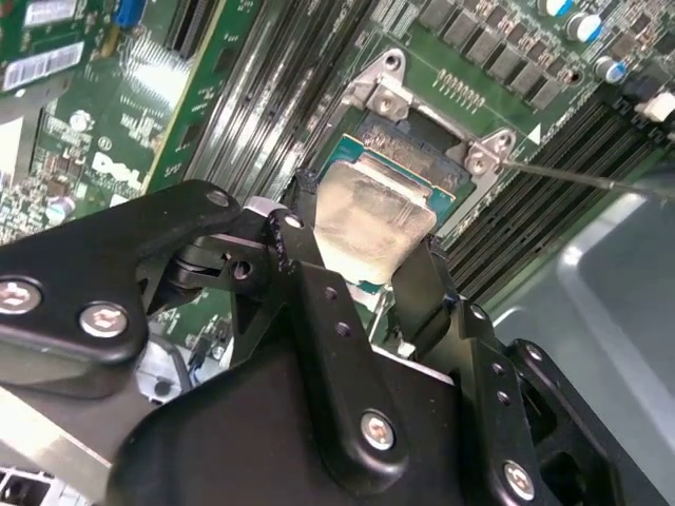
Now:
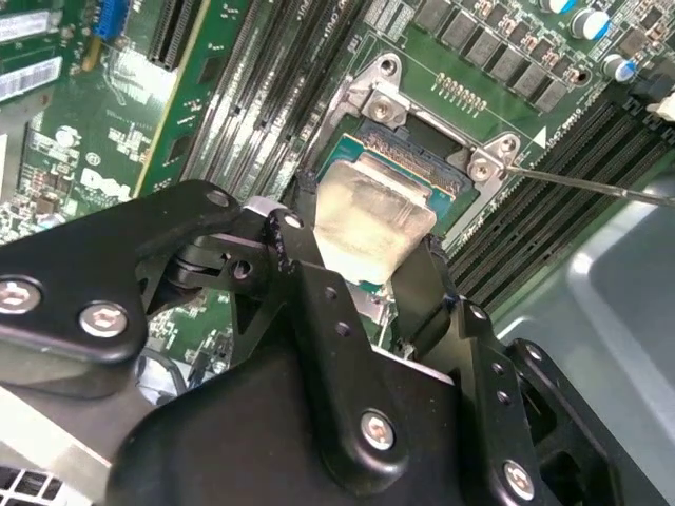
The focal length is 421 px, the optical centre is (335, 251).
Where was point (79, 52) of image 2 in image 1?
[99, 38]
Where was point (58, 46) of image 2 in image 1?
[82, 32]
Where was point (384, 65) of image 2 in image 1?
[389, 61]
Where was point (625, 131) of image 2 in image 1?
[615, 129]
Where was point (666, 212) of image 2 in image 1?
[654, 207]
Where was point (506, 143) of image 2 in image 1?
[502, 139]
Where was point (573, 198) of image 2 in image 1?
[564, 193]
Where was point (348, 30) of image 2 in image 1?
[356, 26]
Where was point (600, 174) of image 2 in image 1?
[592, 169]
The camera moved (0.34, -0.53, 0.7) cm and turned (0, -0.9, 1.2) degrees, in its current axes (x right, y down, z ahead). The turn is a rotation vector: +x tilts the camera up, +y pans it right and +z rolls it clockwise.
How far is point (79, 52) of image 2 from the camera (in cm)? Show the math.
Match in image 1: (99, 38)
Lens distortion: small
With the camera's turn undone = (99, 38) rotated by (0, 0.9, -1.2) degrees = (103, 45)
Shift in x = 103 − 79 = 24 px
Pixels from centre = 103 − 335 = -232 px
Depth = (focal length × move right − pixels from centre × move ahead) / shift = (421 × 0.34 − (-232) × 0.7) / 24 = (143.14 − (-162.4)) / 24 = 305.54 / 24 = 12.7 cm
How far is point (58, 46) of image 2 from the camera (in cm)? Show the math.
Match in image 1: (82, 32)
Lens distortion: small
With the camera's turn undone = (82, 32) rotated by (0, 0.9, -1.2) degrees = (86, 39)
Shift in x = 86 − 58 = 28 px
Pixels from centre = 86 − 335 = -249 px
Depth = (focal length × move right − pixels from centre × move ahead) / shift = (421 × 0.34 − (-249) × 0.7) / 28 = (143.14 − (-174.3)) / 28 = 317.44 / 28 = 11.3 cm
